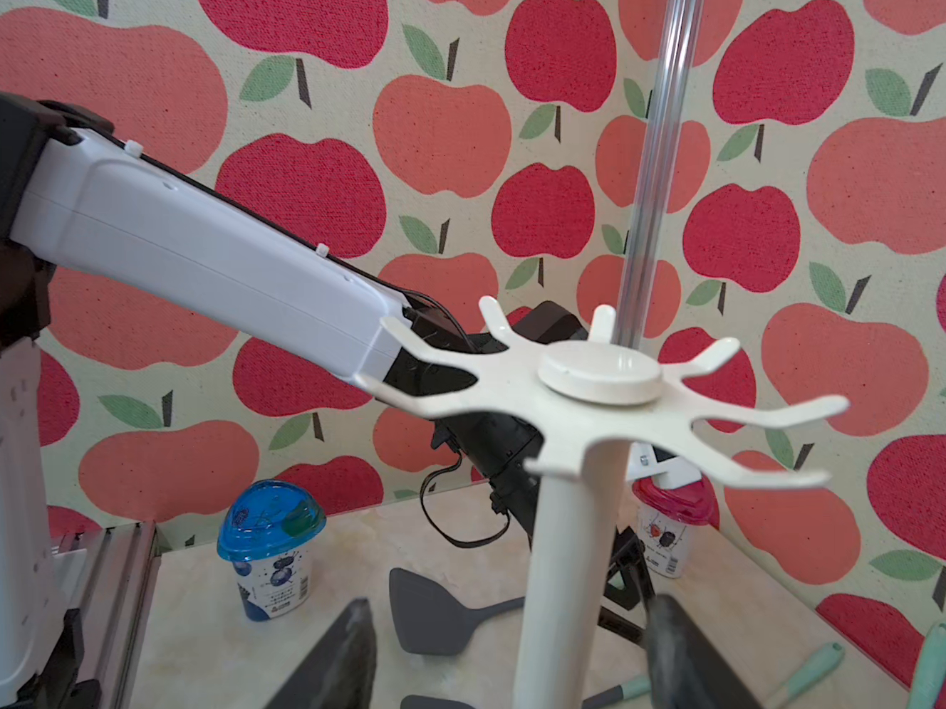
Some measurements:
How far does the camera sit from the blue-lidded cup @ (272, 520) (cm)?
Roughly 48.5 cm from the viewpoint.
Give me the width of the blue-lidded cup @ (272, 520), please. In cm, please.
Maybe 8.8 cm.
